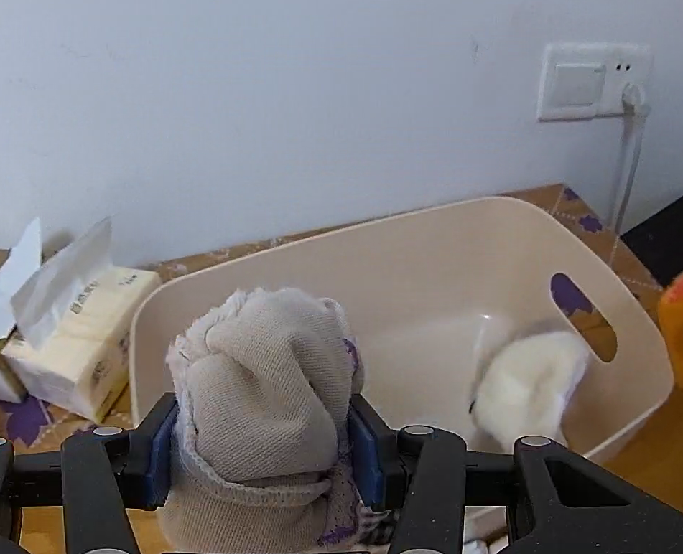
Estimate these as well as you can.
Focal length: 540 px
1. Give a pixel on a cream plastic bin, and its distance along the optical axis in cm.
column 619, row 376, 32.5 cm
